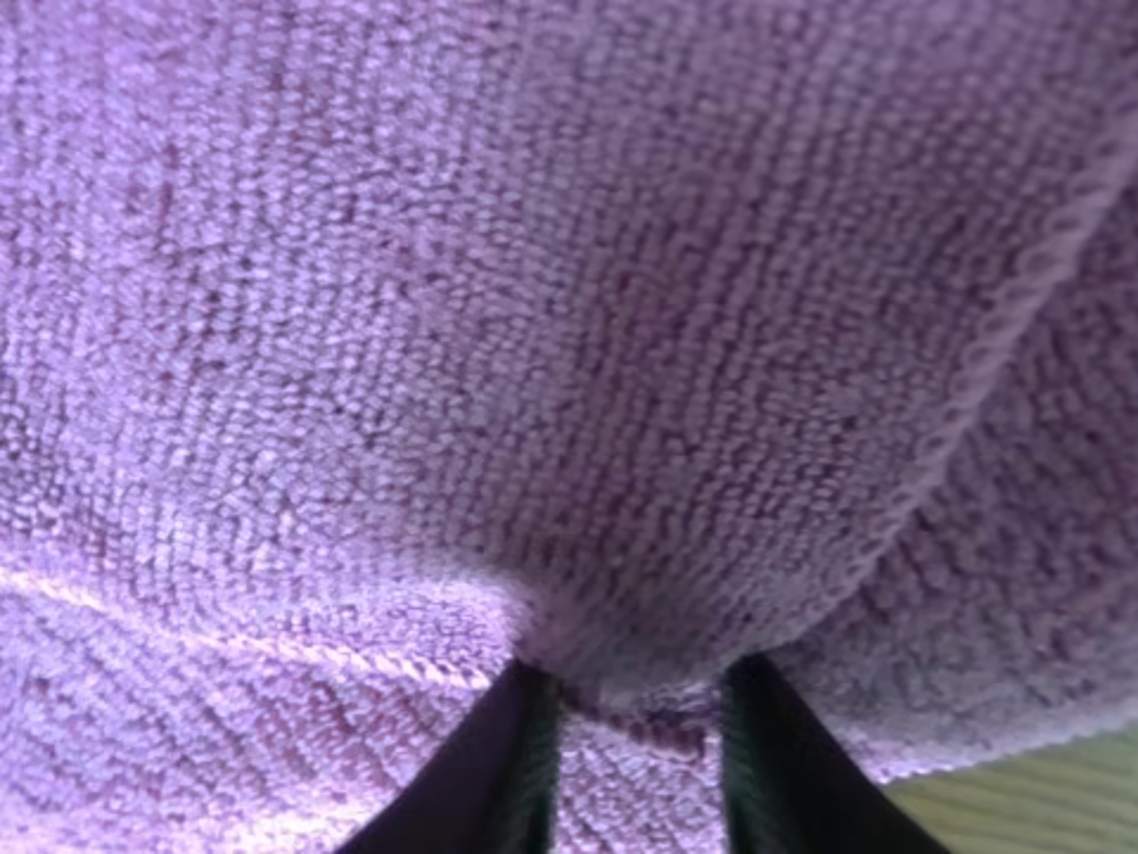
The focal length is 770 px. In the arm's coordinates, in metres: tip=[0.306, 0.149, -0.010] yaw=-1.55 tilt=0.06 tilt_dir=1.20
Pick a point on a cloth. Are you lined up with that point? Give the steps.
Cloth: at (622, 340)
Going straight down, the gripper lands at: (626, 706)
Offset right in the image ≈ 0.000 m
Offset up in the image ≈ 0.047 m
Image right, in the arm's axes = (cos(yaw), sin(yaw)) = (cos(-1.55), sin(-1.55)) = (0.021, -1.000)
Image up, in the arm's axes = (-sin(yaw), cos(yaw)) = (1.000, 0.021)
Move = offset right × image right + offset up × image up = 0.000 × (0.021, -1.000) + 0.047 × (1.000, 0.021) = (0.047, 0.001) m
Goal = tip + move = (0.306, 0.149) + (0.047, 0.001) = (0.353, 0.150) m
Length of the move = √(0.047² + 0.001²) = 0.047 m
Lined up (within 0.02 m)? 0.047 ≥ 0.02, so no
